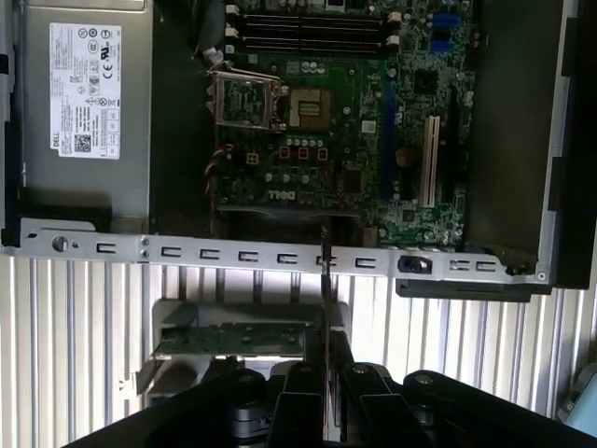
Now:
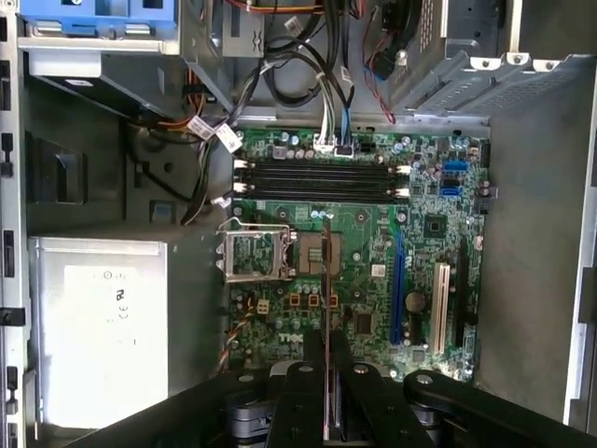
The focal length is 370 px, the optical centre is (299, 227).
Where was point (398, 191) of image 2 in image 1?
[389, 39]
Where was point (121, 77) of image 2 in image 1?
out of view
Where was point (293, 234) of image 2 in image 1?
[284, 88]
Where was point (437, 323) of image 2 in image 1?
[426, 175]
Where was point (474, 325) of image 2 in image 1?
[464, 184]
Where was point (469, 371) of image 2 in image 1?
[459, 233]
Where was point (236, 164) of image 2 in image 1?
[228, 9]
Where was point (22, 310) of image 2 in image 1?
[6, 57]
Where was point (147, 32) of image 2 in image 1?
out of view
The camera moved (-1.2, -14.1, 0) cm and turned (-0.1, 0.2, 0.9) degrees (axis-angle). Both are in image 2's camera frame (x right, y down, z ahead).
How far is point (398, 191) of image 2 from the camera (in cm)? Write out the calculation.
Same point in image 1: (389, 39)
Lens distortion: small
Without the rotation = (389, 39) rotated by (0.1, -0.2, -0.9) degrees = (385, 37)
Parallax in y = 37 − 191 = -154 px
Pixels from centre = 37 − 227 = -190 px
Depth = (focal length × move down − pixels from centre × move ahead) ÷ parallax = (370 × (-14.1) − (-190) × 0) ÷ (-154) = (-5217 − 0) ÷ (-154) = -5217 ÷ (-154) = 33.9 cm
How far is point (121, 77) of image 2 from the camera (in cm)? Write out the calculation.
Same point in image 1: out of view, so can't triangulate
Depth ≈ 23.0 cm
